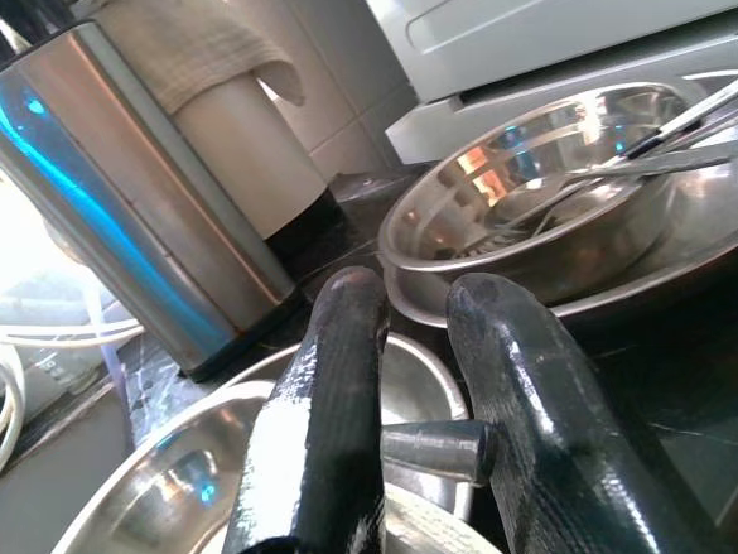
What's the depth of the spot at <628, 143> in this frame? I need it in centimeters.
The spot at <628, 143> sits about 22.5 cm away.
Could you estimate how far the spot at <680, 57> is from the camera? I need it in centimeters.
Looks like 29.5 cm.
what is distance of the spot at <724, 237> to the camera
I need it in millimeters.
The spot at <724, 237> sits about 150 mm away.
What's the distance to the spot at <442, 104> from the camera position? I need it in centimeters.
It's roughly 50.1 cm from the lens.
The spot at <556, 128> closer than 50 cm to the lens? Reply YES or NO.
YES.
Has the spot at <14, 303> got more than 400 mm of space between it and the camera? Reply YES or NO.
YES.
